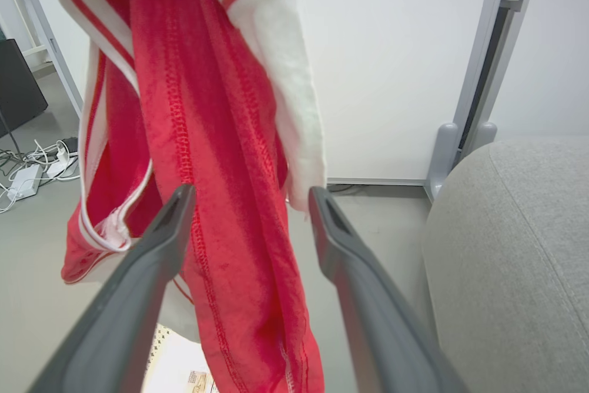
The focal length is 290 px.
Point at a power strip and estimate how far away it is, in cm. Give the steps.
Location: (24, 185)
Edges: (8, 188), (40, 177)
Apparent size = sqrt((40 - 8)^2 + (188 - 177)^2) = 34 px
Real size: about 12.3 cm
Depth = focal length * real size / apparent size = 290 * 12.3 / 34 = 104.9 cm
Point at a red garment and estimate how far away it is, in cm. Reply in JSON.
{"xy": [202, 120], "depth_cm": 12.1}
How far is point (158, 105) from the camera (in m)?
0.116
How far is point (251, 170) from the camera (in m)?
0.125
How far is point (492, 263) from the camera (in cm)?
29.4
